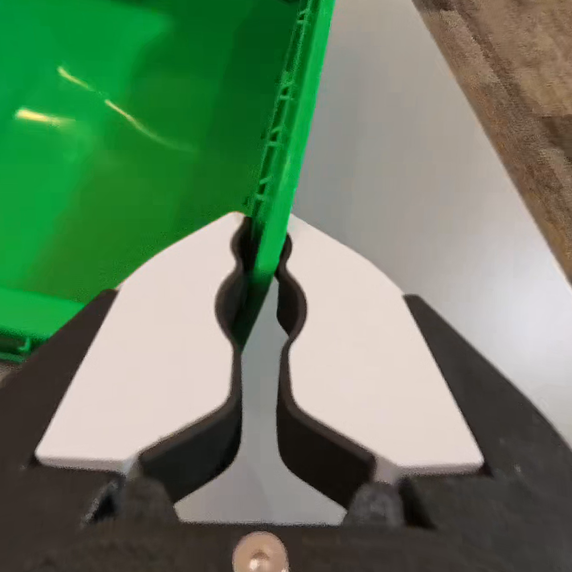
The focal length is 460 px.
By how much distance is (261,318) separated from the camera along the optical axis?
0.688ft

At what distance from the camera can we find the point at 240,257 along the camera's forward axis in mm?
117

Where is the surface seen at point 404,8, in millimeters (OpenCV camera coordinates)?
(86, -207, 327)

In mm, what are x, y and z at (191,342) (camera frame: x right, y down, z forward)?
(-18, 10, 84)

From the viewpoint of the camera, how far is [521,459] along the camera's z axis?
0.231 ft

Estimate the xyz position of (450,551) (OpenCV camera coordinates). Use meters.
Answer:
(0.018, 0.029, 0.056)

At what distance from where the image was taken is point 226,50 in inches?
10.68

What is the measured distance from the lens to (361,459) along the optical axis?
0.227ft

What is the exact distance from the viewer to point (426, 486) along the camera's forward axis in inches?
2.61

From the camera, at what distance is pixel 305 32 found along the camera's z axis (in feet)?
0.55

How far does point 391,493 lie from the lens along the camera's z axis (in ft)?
0.21

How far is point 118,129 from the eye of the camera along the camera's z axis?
0.23 m
